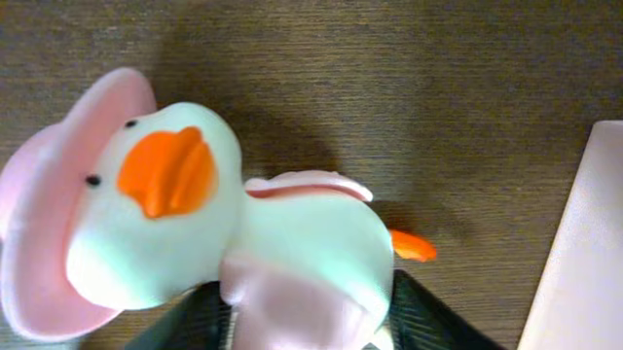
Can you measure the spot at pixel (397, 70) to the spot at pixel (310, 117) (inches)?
It comes to 1.3 inches.
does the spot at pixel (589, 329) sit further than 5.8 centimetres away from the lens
Yes.
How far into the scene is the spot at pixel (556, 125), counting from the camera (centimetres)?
The spot at pixel (556, 125) sits about 11.0 centimetres away.
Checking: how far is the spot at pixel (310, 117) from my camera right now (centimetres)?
Depth: 11.0 centimetres.
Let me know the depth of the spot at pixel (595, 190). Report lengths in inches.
Maybe 4.1 inches.
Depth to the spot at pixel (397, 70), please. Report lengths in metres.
It's roughly 0.105 metres from the lens.
